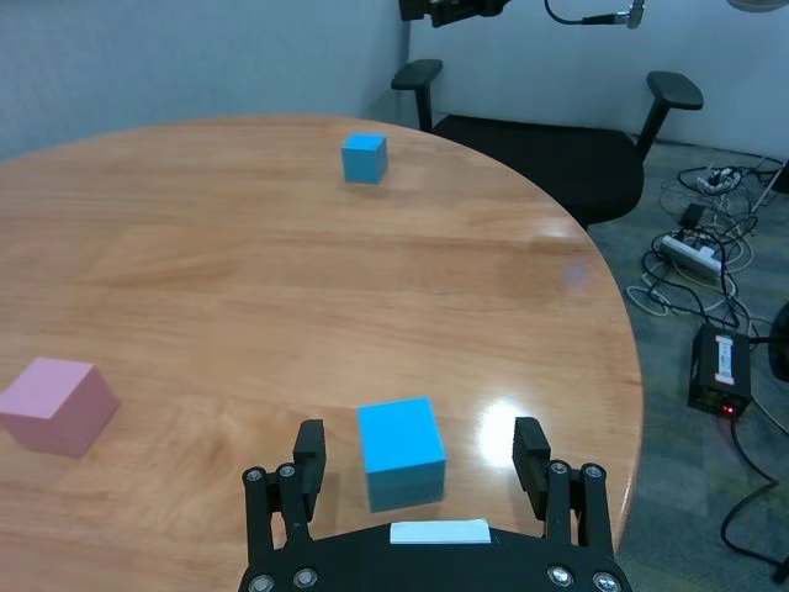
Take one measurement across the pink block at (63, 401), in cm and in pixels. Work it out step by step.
Real size ≈ 4.4 cm
Edges: (23, 444), (95, 368)
Apparent size = √((95 − 23)² + (444 − 368)²) = 105 px
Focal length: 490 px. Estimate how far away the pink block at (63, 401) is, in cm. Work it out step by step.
Distance from the camera = focal length × real size ÷ apparent size = 490 × 4.4 ÷ 105 = 20.5 cm
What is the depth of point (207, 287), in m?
0.306
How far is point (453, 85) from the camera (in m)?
1.317
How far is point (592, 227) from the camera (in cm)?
173.4
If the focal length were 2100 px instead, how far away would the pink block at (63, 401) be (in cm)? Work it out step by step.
Distance from the camera = focal length × real size ÷ apparent size = 2100 × 4.4 ÷ 105 = 88.0 cm
